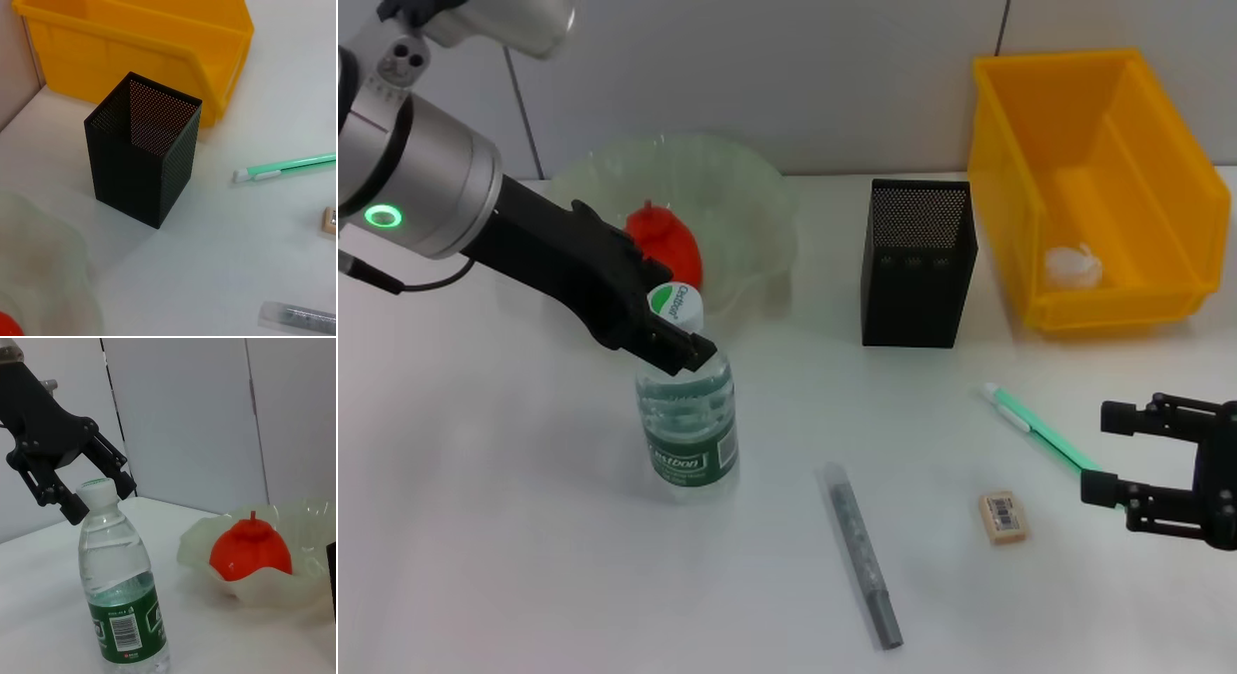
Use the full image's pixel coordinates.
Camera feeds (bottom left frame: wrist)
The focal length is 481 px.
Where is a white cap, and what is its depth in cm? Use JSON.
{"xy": [95, 488], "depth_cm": 38.0}
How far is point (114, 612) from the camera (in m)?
0.384
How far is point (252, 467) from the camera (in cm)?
70.0
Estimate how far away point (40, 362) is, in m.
0.913
